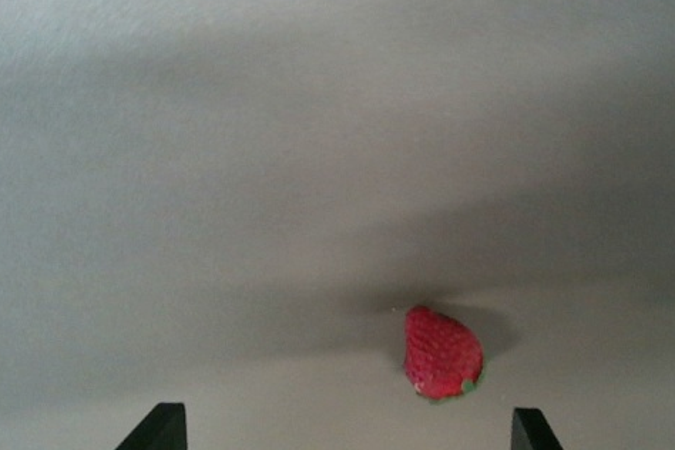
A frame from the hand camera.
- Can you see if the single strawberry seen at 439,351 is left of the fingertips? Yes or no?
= No
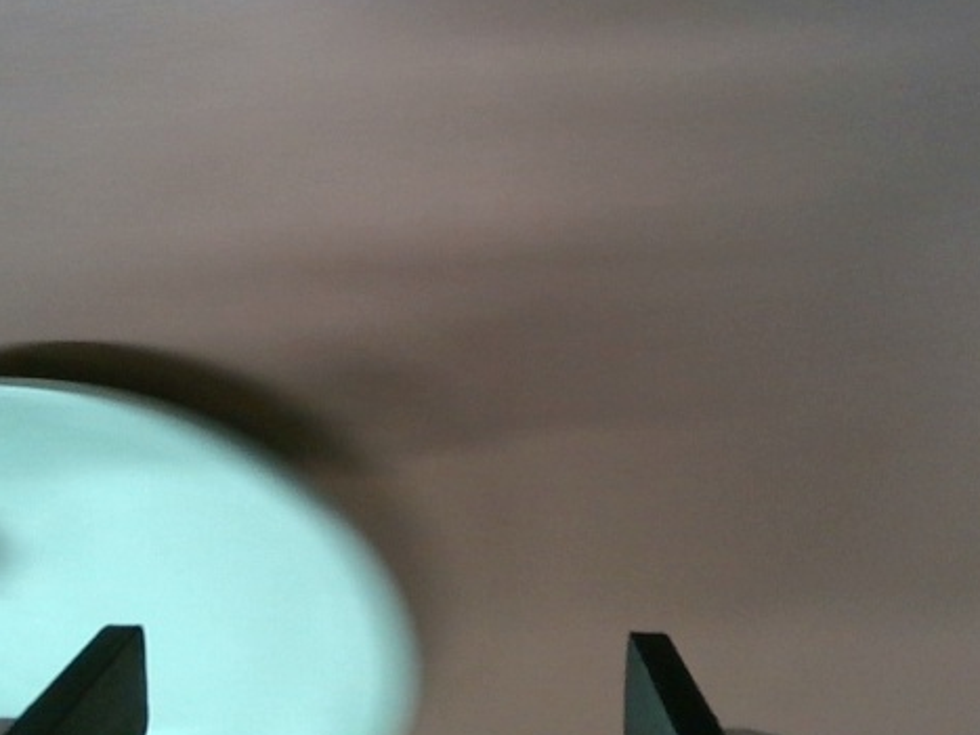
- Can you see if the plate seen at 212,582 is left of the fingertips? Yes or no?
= Yes
